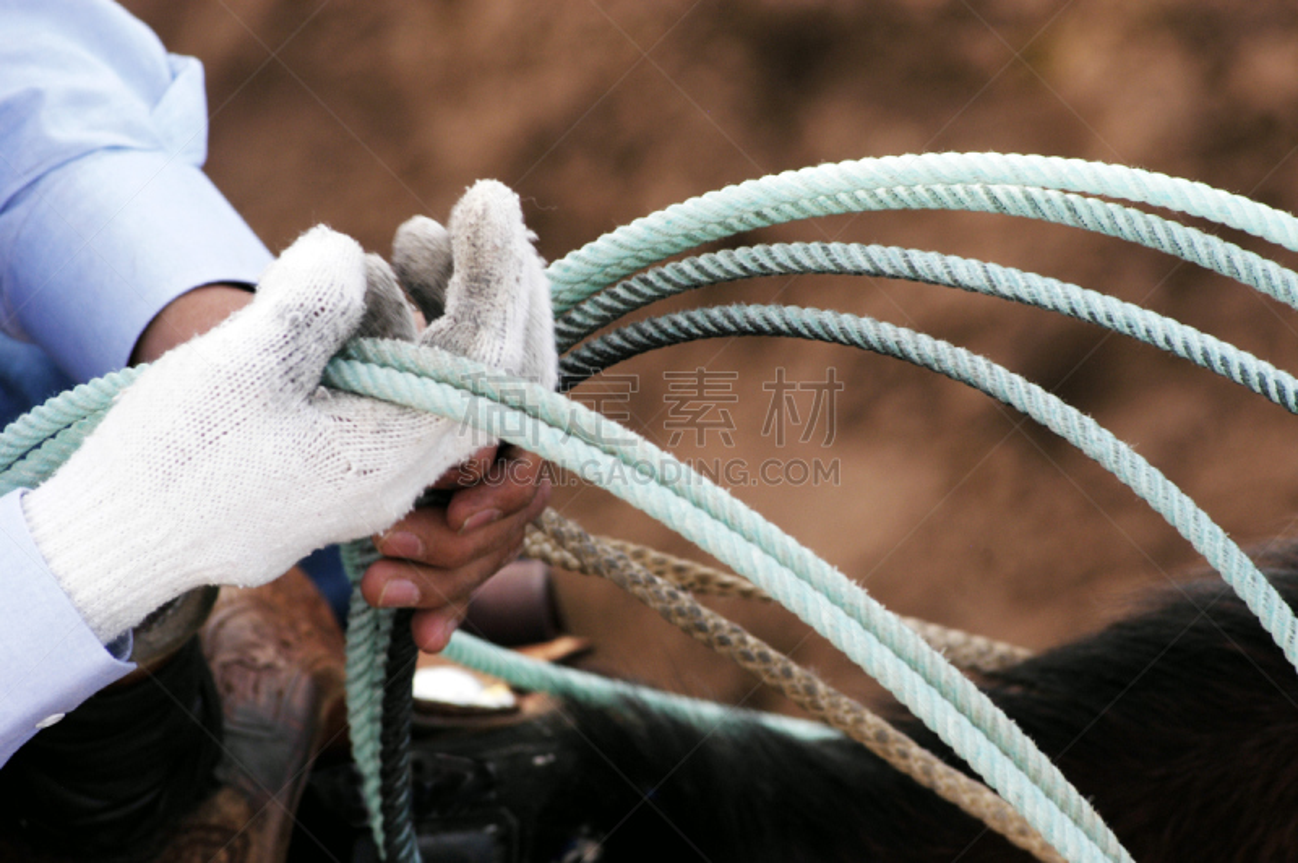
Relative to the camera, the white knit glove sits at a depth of 44 cm.
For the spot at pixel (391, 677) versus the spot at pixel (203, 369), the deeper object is the spot at pixel (391, 677).
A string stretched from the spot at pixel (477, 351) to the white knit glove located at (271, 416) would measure 7 cm.
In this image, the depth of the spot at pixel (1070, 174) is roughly 49 cm.
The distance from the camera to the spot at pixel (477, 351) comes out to 47 cm.
